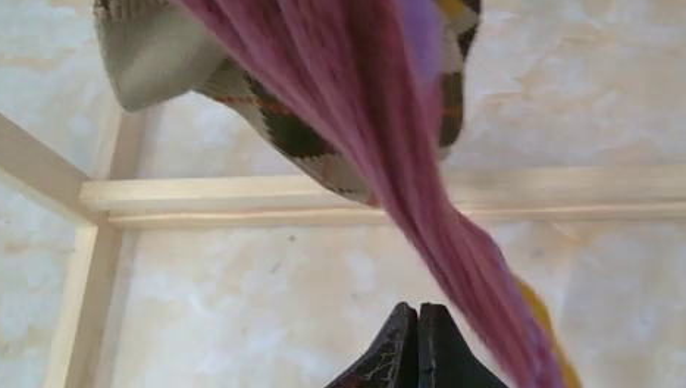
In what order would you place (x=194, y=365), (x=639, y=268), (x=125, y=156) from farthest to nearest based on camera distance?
1. (x=125, y=156)
2. (x=194, y=365)
3. (x=639, y=268)

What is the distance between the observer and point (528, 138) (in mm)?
360

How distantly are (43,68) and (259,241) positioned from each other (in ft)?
0.675

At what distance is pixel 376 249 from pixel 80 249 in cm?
16.4

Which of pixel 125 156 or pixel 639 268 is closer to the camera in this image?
pixel 639 268

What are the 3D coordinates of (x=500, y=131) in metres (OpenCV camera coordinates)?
(0.093, -0.037, 0.366)

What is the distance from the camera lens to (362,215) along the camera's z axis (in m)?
0.362

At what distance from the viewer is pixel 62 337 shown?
0.359m

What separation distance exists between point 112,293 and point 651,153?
0.317 meters

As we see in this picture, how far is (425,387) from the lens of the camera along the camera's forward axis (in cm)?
9.3

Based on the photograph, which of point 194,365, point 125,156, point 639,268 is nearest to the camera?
point 639,268

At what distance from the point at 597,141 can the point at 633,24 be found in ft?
0.278

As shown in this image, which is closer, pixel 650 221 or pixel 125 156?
pixel 650 221

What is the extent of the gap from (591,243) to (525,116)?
86mm

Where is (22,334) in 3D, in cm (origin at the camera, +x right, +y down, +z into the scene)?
(-17.9, 8.0, 38.4)

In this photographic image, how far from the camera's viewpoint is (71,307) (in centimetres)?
36.5

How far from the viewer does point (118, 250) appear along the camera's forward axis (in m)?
0.388

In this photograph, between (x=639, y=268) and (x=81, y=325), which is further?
(x=81, y=325)

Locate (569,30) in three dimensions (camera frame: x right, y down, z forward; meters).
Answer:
(0.140, -0.102, 0.382)

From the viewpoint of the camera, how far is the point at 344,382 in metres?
0.095

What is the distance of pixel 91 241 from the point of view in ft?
1.226

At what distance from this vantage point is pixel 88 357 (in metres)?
0.362

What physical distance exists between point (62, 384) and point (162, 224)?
0.322 ft
